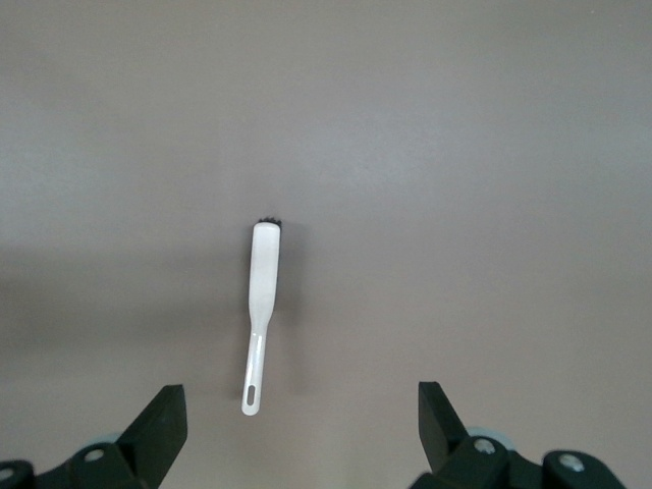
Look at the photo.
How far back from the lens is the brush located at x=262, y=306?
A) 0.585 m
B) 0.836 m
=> A
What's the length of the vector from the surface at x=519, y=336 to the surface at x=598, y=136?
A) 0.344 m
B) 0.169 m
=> A
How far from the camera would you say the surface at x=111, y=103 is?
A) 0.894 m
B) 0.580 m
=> B
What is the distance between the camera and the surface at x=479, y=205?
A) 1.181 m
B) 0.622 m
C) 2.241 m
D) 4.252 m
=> B
